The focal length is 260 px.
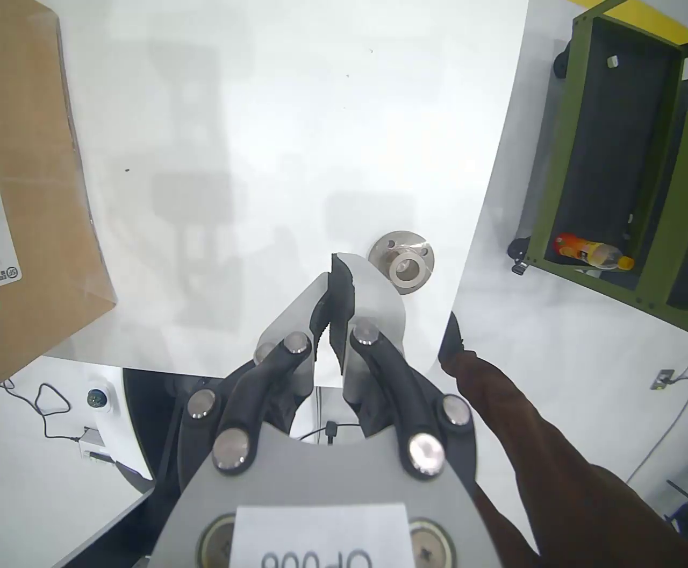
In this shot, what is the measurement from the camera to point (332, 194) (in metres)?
0.208

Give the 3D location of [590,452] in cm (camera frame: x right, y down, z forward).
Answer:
(137.4, 94.5, 121.0)

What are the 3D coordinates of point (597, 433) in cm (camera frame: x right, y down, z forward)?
(136.4, 81.9, 117.4)

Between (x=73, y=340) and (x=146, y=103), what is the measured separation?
0.239 metres

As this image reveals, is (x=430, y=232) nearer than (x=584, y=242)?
Yes

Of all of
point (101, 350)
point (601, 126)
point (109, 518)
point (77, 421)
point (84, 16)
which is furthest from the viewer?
point (109, 518)

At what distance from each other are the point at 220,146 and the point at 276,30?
0.292ft

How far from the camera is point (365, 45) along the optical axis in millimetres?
175

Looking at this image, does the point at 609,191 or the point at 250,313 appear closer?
the point at 250,313

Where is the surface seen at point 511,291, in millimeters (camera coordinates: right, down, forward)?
(664, 64, 930)

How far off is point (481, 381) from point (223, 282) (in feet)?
2.504

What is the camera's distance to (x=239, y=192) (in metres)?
0.207

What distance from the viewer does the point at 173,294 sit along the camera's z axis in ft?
0.770

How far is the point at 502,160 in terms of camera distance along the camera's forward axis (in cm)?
78.9

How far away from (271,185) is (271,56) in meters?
0.089

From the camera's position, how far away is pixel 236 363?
0.852 ft

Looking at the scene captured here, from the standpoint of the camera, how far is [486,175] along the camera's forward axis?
0.672 ft

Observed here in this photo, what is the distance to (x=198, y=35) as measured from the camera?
170 millimetres

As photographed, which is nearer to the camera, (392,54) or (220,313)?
(392,54)

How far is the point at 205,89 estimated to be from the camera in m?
0.182

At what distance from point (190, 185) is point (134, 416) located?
28.46 inches

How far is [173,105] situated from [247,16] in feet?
0.267

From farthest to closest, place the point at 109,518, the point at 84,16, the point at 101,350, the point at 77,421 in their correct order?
the point at 109,518, the point at 77,421, the point at 101,350, the point at 84,16
